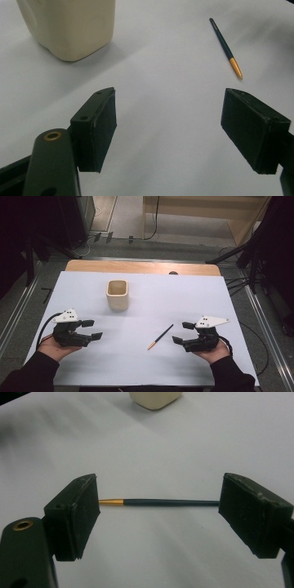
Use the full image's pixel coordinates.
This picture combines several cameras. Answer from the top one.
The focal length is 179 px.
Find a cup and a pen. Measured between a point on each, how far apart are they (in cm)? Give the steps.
Cup: at (69, 26), depth: about 17.1 cm
Pen: at (226, 47), depth: about 29.3 cm
Gap in the image plane: about 20.2 cm
Depth gap = 29.3 - 17.1 = 12.2 cm
Total distance = sqrt(gap in the image plane^2 + depth gap^2) = sqrt(20.2^2 + 12.2^2) = 23.6 cm
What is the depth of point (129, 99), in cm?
20.5
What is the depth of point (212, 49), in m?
0.29
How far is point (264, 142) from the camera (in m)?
0.07
